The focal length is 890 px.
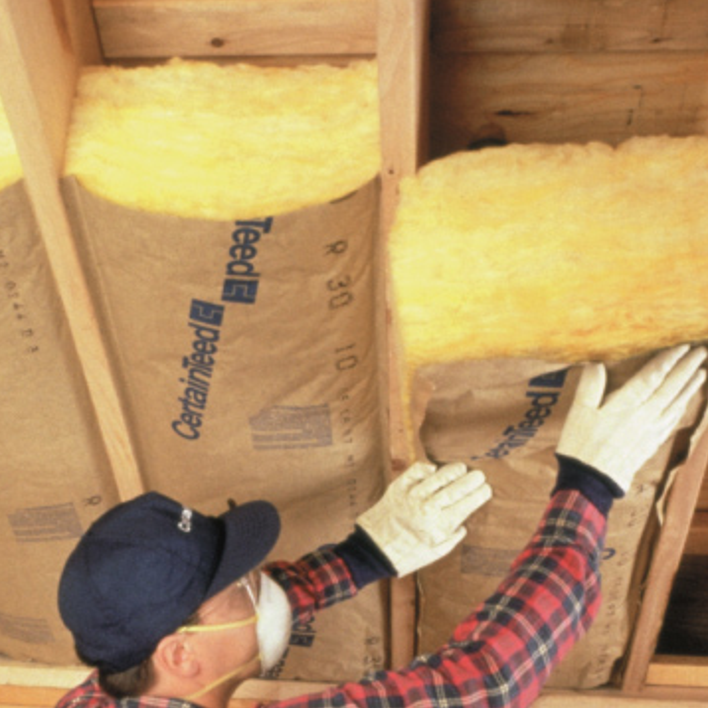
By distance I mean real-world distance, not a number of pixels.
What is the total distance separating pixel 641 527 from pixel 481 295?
0.93 metres

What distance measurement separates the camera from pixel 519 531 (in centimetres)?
193

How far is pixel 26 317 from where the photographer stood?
1.66 m

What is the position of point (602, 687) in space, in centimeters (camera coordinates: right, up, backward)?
(64, -86, -236)

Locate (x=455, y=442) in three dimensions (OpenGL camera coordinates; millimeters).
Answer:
(157, -132, -1379)

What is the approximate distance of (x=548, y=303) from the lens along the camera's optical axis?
113cm

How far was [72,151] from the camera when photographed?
1.39 m

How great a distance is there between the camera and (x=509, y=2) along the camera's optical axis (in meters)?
1.27

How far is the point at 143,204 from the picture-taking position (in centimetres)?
141

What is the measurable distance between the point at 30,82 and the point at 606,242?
822 millimetres

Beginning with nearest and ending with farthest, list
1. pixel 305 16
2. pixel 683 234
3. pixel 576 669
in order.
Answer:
pixel 683 234 < pixel 305 16 < pixel 576 669

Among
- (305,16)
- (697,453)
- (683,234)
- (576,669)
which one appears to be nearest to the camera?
(683,234)

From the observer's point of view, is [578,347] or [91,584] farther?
[91,584]

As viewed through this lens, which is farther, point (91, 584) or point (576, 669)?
point (576, 669)

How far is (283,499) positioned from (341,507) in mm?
128

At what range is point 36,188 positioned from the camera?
1.39 m

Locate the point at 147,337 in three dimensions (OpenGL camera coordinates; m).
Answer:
(-0.38, 0.03, -1.64)

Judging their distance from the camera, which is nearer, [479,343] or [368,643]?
[479,343]

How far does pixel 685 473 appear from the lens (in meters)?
1.64

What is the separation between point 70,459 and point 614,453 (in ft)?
3.82

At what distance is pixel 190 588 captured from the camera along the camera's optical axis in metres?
1.46

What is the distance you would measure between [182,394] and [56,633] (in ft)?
3.32

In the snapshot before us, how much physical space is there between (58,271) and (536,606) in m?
0.95
